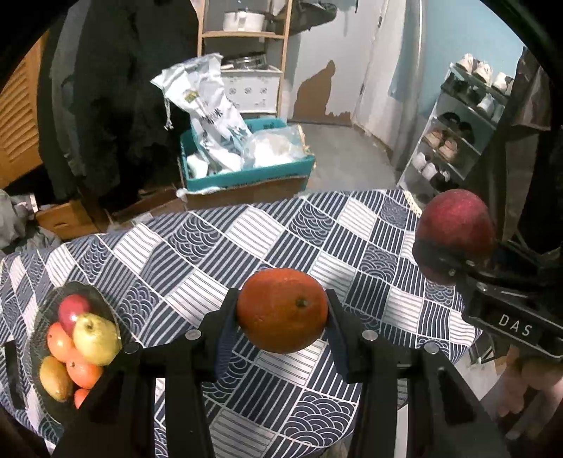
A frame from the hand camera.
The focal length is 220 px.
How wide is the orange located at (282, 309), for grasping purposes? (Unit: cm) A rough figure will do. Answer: 4
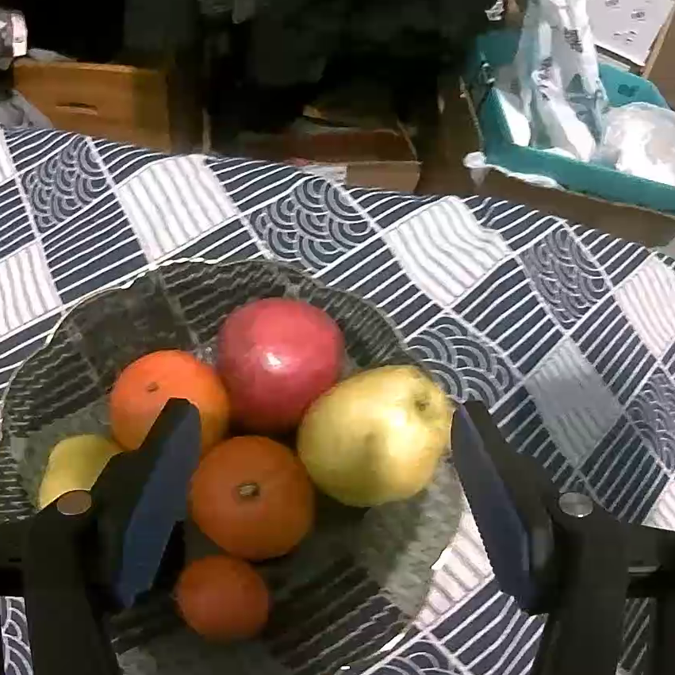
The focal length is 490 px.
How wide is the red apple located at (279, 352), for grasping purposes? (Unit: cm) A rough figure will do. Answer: 6
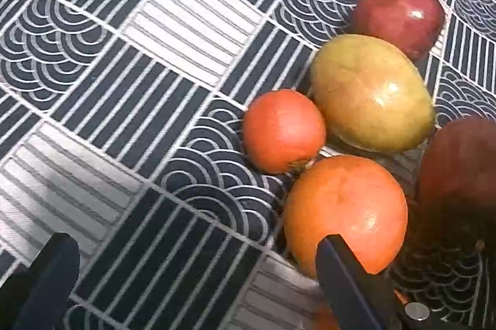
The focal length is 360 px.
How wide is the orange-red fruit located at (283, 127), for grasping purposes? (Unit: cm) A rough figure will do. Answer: 5
